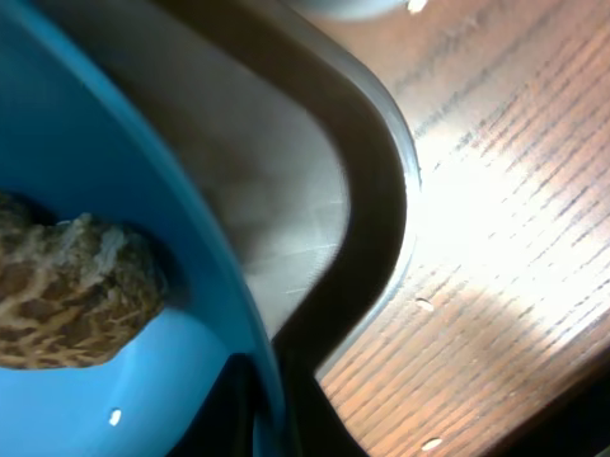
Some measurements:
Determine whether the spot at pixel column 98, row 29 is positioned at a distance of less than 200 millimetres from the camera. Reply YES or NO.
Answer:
YES
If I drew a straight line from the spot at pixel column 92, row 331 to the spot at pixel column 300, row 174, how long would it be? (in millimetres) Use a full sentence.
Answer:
The distance from the spot at pixel column 92, row 331 to the spot at pixel column 300, row 174 is 60 millimetres.
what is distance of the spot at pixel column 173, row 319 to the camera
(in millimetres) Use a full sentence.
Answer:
The spot at pixel column 173, row 319 sits 108 millimetres from the camera.
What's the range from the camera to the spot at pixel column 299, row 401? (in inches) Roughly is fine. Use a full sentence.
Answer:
The spot at pixel column 299, row 401 has a depth from the camera of 3 inches.
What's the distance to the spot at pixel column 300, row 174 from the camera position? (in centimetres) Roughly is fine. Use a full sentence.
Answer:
Looking through the camera, the spot at pixel column 300, row 174 is about 11 centimetres away.
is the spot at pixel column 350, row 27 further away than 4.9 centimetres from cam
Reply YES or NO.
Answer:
YES
